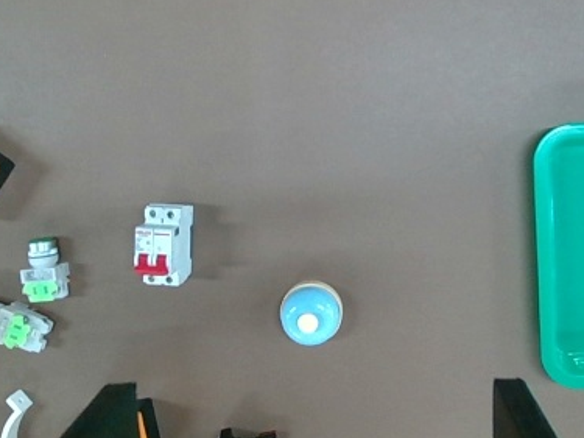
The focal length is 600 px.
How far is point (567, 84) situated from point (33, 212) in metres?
0.570

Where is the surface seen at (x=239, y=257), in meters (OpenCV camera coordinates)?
(-0.054, 0.040, 0.645)

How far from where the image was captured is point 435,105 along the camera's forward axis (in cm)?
59.1

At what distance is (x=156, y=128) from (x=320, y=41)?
0.628 feet

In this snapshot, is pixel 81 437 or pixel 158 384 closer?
pixel 81 437

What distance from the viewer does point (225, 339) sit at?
662 millimetres

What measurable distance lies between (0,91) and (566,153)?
587 mm

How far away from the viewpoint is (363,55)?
59.4 cm

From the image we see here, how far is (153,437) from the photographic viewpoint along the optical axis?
0.672 meters

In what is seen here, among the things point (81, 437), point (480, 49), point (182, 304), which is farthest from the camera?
point (182, 304)

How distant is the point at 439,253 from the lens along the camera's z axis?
614mm

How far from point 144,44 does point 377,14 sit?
24.1 centimetres

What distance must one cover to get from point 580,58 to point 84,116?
1.672 feet

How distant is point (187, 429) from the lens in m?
0.684

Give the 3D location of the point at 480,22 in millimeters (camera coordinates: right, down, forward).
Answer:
(187, -195, 571)

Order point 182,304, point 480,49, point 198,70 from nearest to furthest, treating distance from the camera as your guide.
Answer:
1. point 480,49
2. point 198,70
3. point 182,304

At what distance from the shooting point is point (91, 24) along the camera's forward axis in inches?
24.73

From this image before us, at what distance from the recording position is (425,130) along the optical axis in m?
0.596

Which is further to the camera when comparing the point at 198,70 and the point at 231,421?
the point at 231,421

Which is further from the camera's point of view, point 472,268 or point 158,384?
point 158,384

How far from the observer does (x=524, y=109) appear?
57.9cm

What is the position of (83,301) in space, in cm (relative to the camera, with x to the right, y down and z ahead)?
(-22.1, 8.7, 67.7)

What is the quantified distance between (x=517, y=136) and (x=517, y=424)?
51.0 centimetres
